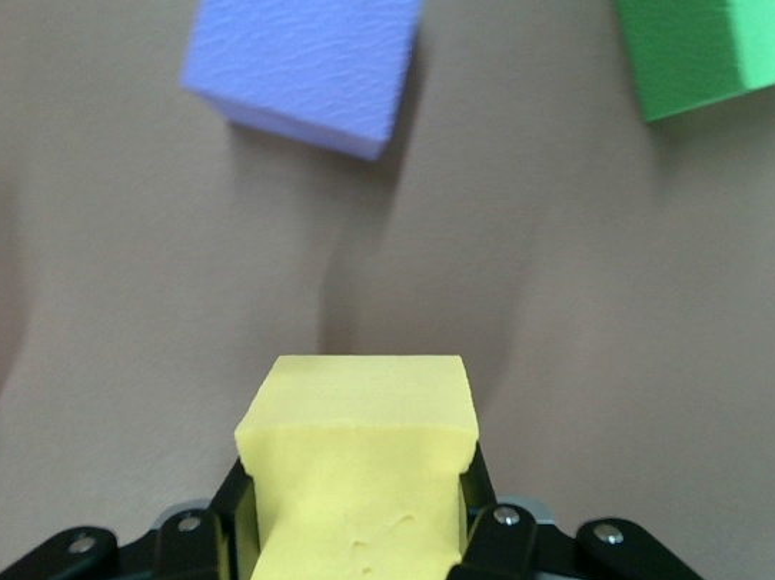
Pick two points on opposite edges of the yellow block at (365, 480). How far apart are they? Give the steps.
Actual size: about 4.9 cm
Endpoints: (255, 480), (458, 480)
Size in the image = 458 - 255 = 203 px
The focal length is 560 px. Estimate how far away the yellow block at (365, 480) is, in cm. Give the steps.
Depth = focal length * actual size / size in the image = 560 * 4.9 / 203 = 13.5 cm
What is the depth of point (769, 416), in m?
0.242
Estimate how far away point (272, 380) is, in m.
0.164
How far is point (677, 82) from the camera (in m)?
0.194
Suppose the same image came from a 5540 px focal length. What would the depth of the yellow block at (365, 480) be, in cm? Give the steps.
Depth = focal length * actual size / size in the image = 5540 * 4.9 / 203 = 133.7 cm
